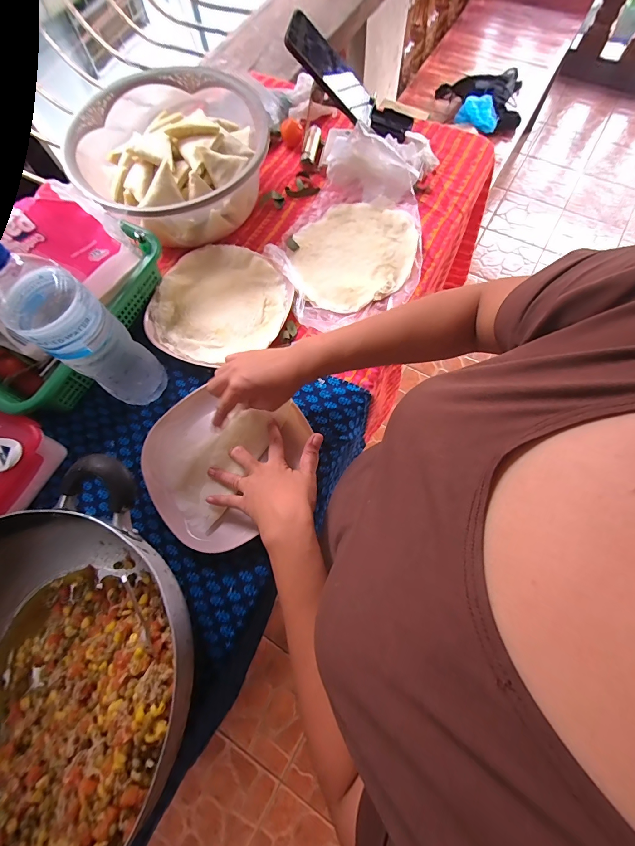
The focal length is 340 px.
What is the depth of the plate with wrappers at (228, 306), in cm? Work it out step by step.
Opposite edges: (147, 306), (291, 306)
Physical size parallel to the image plane ≈ 22.6 cm
Size in the image = 291 − 147 = 144 px
Depth = focal length × physical size / size in the image = 340 × 22.6 / 144 = 53.4 cm
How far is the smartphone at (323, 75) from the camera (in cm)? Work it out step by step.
Opposite edges: (288, 23), (371, 121)
Physical size parallel to the image plane ≈ 19.9 cm
Size in the image = √((371 − 288)² + (121 − 23)²) = 128 px
Depth = focal length × physical size / size in the image = 340 × 19.9 / 128 = 52.9 cm
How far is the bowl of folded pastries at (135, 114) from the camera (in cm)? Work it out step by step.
Opposite edges: (63, 152), (267, 152)
Physical size parallel to the image plane ≈ 34.1 cm
Size in the image = 267 − 63 = 204 px
Depth = focal length × physical size / size in the image = 340 × 34.1 / 204 = 56.8 cm
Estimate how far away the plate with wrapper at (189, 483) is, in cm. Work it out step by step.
Opposite edges: (290, 400), (202, 552)
Physical size parallel to the image plane ≈ 23.3 cm
Size in the image = √((290 − 202)² + (552 − 400)²) = 176 px
Depth = focal length × physical size / size in the image = 340 × 23.3 / 176 = 45.0 cm
